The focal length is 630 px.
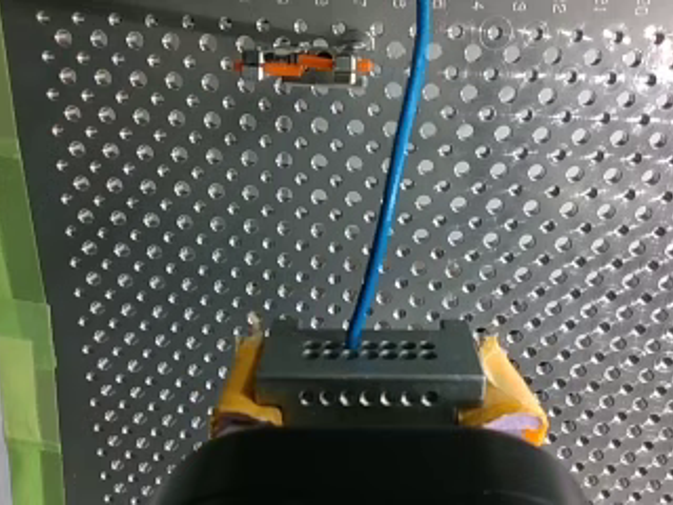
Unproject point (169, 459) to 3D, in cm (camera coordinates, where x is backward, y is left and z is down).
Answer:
(-43.8, 11.5, 14.3)

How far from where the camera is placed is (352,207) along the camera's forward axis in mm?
363

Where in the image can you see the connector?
(371, 369)

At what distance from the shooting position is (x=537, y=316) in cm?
37.2

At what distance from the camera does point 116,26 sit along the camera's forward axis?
346mm

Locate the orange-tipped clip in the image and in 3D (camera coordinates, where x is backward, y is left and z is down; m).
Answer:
[301, 68], at (-0.186, 0.010, -0.053)

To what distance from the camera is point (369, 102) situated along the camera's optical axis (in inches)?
13.48

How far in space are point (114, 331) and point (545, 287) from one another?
269 millimetres

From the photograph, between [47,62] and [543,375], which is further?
[543,375]

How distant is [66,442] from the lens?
44.4 centimetres

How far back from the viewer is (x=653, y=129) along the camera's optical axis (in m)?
0.330

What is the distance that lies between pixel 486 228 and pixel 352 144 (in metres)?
0.090

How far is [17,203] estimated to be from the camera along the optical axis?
38.7 centimetres

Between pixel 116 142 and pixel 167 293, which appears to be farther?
pixel 167 293

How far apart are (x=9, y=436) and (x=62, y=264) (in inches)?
5.67

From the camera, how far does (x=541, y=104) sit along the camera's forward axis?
33.2cm

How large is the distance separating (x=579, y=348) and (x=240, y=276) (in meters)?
0.209

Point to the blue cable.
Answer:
(390,198)

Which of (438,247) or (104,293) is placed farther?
(104,293)

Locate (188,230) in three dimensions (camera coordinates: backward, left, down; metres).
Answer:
(-0.380, 0.088, -0.013)
